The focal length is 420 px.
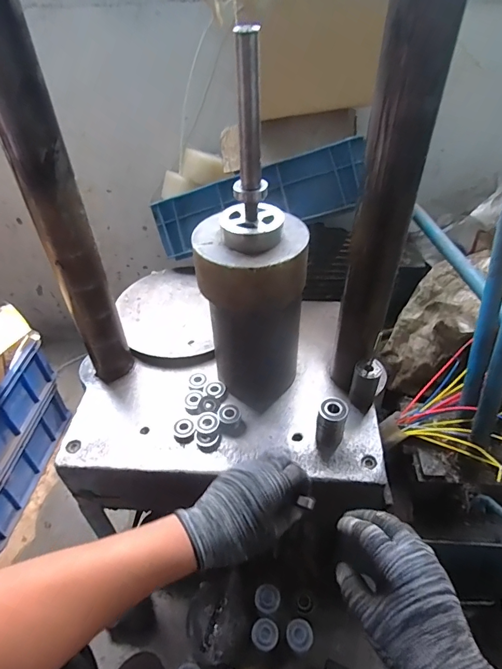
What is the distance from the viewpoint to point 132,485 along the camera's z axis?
0.665 metres

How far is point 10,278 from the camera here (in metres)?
1.300

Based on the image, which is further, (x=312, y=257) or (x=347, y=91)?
(x=312, y=257)

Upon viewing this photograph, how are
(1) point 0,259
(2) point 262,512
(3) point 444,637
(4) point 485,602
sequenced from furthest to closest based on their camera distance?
(1) point 0,259 > (4) point 485,602 > (2) point 262,512 > (3) point 444,637

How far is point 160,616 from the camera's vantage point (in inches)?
31.99

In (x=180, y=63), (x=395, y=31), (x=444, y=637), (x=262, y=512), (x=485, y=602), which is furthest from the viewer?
(x=180, y=63)

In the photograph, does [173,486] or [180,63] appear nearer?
[173,486]

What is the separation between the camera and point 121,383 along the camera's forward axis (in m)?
0.686

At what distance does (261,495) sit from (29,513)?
0.786 metres

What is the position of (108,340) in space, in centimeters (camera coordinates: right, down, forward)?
(-22.0, 0.9, 64.0)

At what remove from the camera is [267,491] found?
0.444m

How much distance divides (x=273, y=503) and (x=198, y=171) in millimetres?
751

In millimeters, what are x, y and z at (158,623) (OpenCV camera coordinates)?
(-179, 560, 804)

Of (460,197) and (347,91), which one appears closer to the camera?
(347,91)

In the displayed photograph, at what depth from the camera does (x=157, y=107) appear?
0.977 m

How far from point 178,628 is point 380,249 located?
0.782 metres

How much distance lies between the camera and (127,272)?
1.256 m

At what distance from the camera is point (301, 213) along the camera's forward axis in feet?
2.576

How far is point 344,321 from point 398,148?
24.5 centimetres

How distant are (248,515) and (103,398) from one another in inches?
13.32

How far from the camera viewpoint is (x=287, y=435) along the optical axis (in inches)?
23.73

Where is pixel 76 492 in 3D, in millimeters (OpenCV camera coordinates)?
(-258, 235, 615)

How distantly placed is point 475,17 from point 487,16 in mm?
21
